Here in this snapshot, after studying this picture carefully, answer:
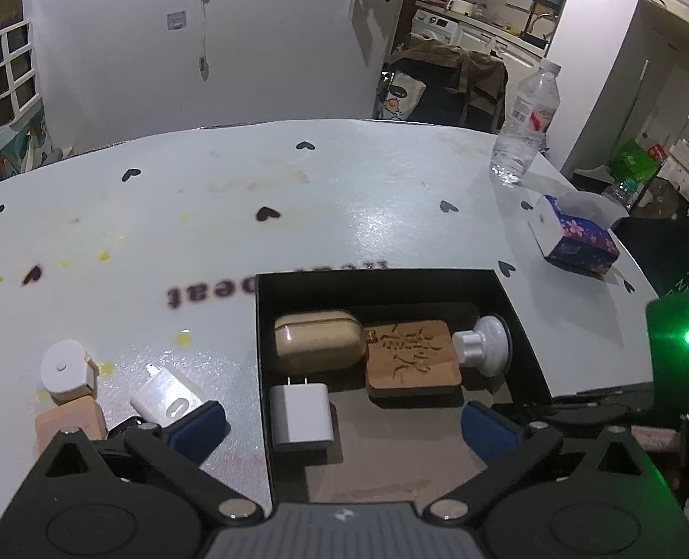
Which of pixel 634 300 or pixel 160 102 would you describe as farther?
pixel 160 102

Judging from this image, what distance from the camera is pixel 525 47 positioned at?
155.2 centimetres

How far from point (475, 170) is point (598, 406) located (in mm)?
467

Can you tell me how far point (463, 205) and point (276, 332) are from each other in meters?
0.332

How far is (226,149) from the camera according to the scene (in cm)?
47.7

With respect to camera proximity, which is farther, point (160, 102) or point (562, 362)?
point (160, 102)

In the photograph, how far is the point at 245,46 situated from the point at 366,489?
3.713 ft

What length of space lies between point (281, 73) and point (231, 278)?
93.9 cm

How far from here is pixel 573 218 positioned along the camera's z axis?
40.2cm

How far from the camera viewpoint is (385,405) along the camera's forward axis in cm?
26.3

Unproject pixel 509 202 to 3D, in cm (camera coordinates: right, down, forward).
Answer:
(25.2, -12.4, 50.1)

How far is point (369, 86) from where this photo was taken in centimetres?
111.2

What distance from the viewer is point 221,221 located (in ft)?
1.230

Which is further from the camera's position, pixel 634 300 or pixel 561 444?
pixel 634 300

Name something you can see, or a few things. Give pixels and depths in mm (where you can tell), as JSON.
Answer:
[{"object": "white charger", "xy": [301, 417], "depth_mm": 221}, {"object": "black box", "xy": [267, 355]}, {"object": "tan case", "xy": [317, 343], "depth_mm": 246}, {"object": "carved wooden tag", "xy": [414, 360], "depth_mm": 269}, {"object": "white knob", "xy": [485, 345], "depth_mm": 265}]

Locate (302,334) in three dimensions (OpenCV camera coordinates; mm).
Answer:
(-29, 38, 247)

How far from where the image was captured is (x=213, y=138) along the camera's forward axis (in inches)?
19.47

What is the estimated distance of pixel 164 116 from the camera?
95.8 centimetres
